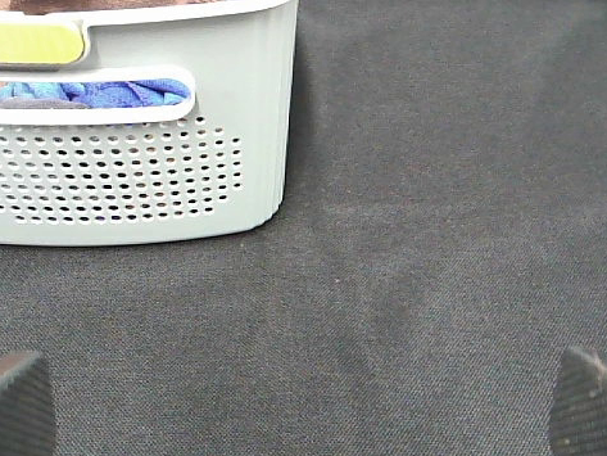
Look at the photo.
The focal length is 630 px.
> left or right for the basket seen at (128, 167)
Tell me briefly.
Confirmed: left.
> Give the along-axis distance from the fingertip plane to the basket seen at (128, 167). Roughly is fine. Tell me briefly.
28 cm from the fingertips.
